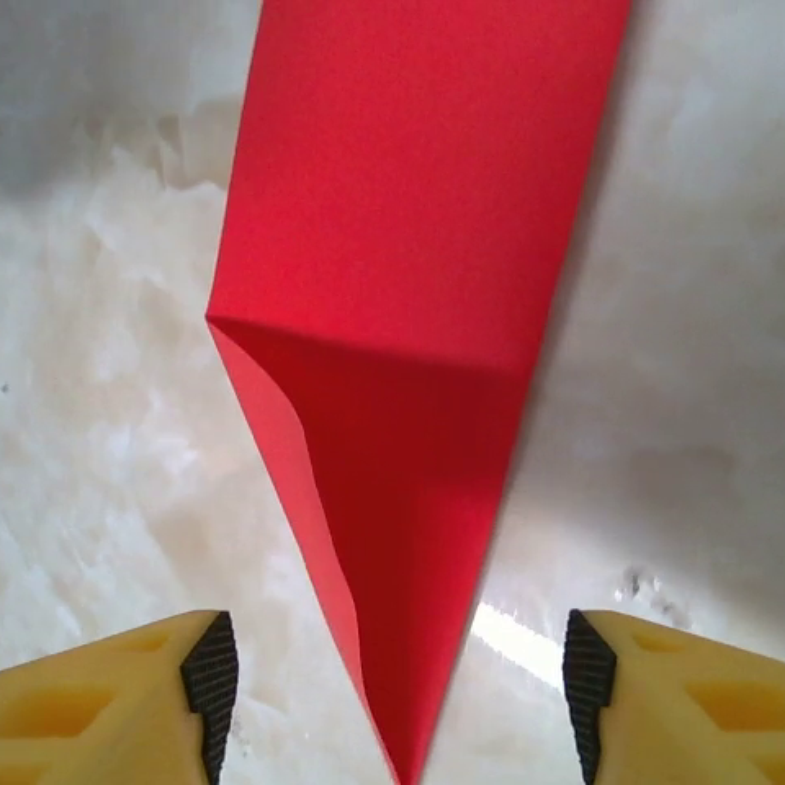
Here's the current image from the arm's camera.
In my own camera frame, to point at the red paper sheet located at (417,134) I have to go up.
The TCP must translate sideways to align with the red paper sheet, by 0.4 cm right.
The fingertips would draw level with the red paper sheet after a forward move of 8.9 cm.
